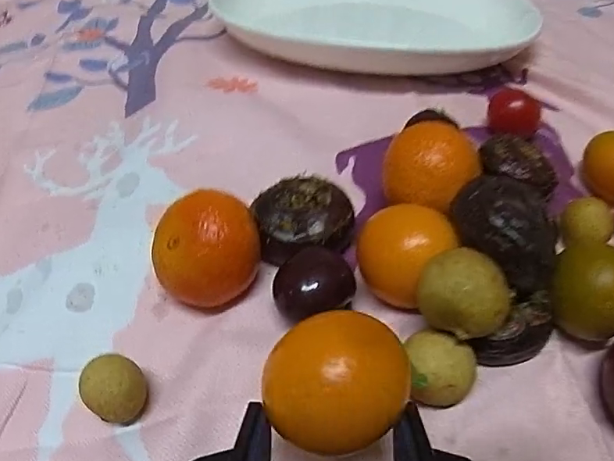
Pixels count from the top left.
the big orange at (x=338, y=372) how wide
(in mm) 33mm
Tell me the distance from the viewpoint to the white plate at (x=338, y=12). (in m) Roughly 0.348m.
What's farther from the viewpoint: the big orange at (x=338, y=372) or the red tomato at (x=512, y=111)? The red tomato, by depth.
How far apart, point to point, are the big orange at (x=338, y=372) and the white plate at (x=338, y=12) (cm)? Best guess: 35.2cm.
